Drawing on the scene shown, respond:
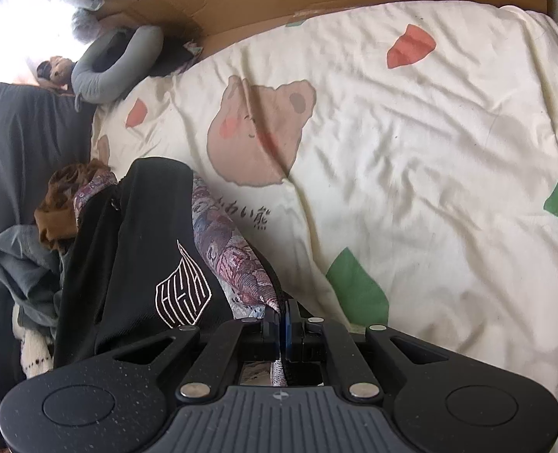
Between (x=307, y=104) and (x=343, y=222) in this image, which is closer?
(x=343, y=222)

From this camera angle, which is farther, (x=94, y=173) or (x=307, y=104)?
(x=94, y=173)

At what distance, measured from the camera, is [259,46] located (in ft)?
1.389

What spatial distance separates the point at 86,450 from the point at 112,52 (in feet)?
2.878

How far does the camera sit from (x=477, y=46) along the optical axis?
0.212 meters

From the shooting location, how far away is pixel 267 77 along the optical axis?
0.387m

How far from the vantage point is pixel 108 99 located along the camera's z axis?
0.595 metres

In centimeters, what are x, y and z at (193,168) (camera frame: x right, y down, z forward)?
(-13.1, -9.0, 42.5)

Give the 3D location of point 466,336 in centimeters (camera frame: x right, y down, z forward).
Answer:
(14.0, 8.0, 17.1)

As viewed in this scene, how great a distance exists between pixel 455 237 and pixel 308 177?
0.160m

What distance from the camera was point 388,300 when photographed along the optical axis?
22.1 cm

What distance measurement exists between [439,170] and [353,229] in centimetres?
9.7

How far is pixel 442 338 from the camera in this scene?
0.184 m

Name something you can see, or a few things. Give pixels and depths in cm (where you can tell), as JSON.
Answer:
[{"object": "embroidered logo", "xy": [185, 290]}, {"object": "cream bear-print duvet", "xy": [401, 139], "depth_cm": 25.1}]

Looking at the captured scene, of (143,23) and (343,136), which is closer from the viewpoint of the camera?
(343,136)

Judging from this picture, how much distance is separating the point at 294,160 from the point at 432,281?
194 millimetres

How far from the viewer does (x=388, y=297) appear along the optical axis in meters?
0.222

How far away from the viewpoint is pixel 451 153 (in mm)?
219
